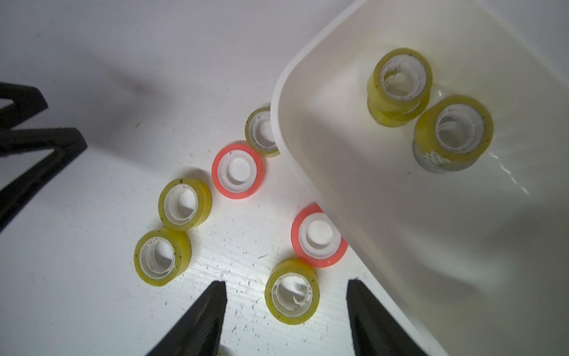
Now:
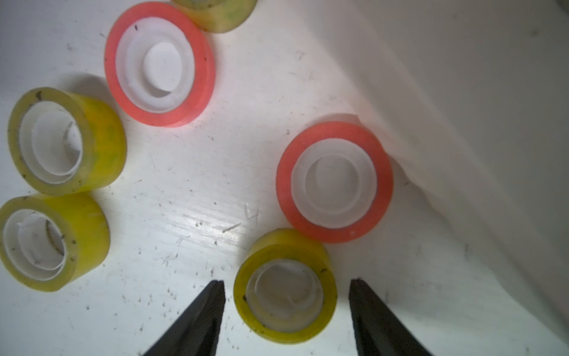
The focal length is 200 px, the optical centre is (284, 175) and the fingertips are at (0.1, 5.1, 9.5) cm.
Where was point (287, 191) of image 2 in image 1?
[296, 237]
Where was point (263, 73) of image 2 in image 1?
[287, 177]
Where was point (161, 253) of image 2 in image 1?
[220, 269]
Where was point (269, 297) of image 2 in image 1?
[283, 297]
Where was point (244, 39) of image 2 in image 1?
[279, 161]
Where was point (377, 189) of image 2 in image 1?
[341, 240]
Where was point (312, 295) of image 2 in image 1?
[306, 296]
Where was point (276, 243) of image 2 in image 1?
[288, 264]
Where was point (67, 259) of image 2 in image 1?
[174, 267]
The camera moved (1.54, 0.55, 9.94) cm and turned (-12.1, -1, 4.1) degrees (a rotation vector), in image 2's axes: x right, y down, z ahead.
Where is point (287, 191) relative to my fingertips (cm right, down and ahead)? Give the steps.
Same point in image 1: (296, 237)
Lens distortion: small, but non-square pixels can throw off triangulation
Depth ≈ 9.7 cm
Right of the camera = (x - centre x) * depth / focal length = (287 - 284) * 9.7 / 200 = 0.1 cm
Down from the camera = (y - centre y) * depth / focal length = (191 - 175) * 9.7 / 200 = 0.8 cm
Offset = (right, down, depth) - fingertips = (0.1, 0.8, 9.7) - (0.1, 5.1, 9.5) = (0.0, -4.3, 0.2) cm
Is that point where the fingertips would close? no
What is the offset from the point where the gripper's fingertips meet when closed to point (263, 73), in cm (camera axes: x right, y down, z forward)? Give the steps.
Same point in image 1: (287, 177)
Lens distortion: small, but non-square pixels can throw off triangulation
Depth ≈ 9.7 cm
Right of the camera ≈ -1.1 cm
Down from the camera ≈ -4.6 cm
Offset = (right, down, depth) - fingertips = (-1.1, -4.6, 9.7) - (0.1, 5.1, 9.5) = (-1.2, -9.7, 0.2) cm
Is that point where the fingertips would close? no
